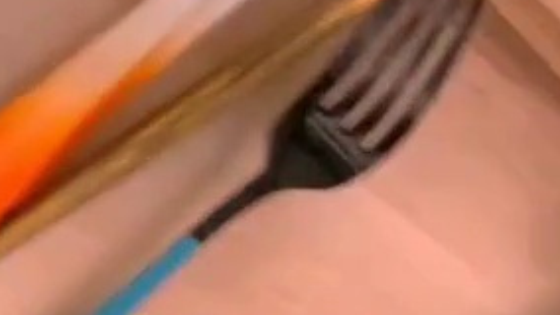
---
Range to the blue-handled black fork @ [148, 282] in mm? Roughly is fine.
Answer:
around 151 mm
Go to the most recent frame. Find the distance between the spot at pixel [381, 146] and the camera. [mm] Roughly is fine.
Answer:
around 144 mm
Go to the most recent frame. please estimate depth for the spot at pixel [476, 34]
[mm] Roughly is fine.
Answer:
around 145 mm
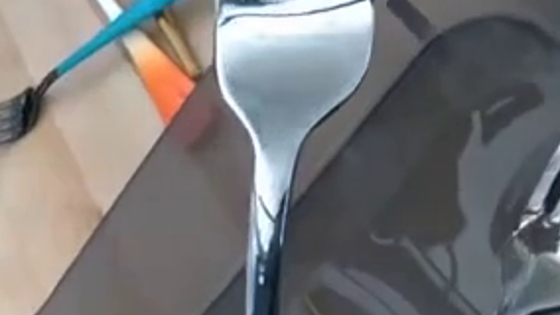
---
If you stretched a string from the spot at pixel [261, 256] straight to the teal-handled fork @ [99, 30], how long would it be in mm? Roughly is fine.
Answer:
around 206 mm
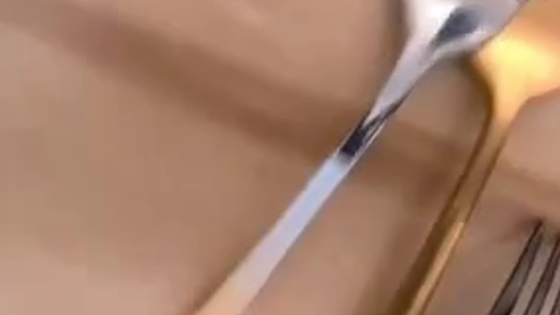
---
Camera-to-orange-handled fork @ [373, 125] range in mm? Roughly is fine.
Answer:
around 129 mm
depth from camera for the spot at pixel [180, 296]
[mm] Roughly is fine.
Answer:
around 131 mm
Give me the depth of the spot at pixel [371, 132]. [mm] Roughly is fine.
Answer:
around 130 mm
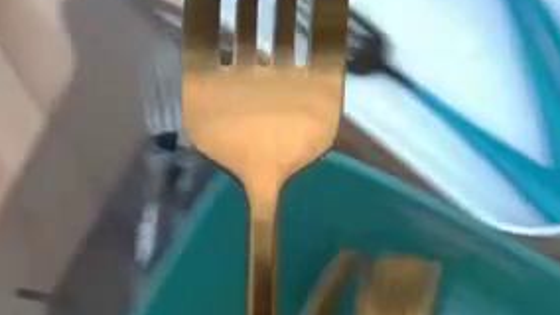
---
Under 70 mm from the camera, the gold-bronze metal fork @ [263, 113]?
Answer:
nope
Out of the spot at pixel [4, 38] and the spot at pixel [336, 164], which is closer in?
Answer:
the spot at pixel [336, 164]
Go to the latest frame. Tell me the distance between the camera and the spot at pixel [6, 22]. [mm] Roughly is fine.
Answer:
around 502 mm
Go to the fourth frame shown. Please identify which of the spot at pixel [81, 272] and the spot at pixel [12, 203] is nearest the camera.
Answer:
the spot at pixel [81, 272]
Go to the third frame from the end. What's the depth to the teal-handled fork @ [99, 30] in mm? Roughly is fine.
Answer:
around 282 mm
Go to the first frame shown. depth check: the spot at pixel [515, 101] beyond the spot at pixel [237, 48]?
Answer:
yep
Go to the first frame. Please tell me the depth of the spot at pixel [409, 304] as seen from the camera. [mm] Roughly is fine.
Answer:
around 175 mm
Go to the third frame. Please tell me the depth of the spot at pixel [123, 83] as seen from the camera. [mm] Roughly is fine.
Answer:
around 122 mm
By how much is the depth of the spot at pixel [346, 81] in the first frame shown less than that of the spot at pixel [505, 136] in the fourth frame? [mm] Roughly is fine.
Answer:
112 mm
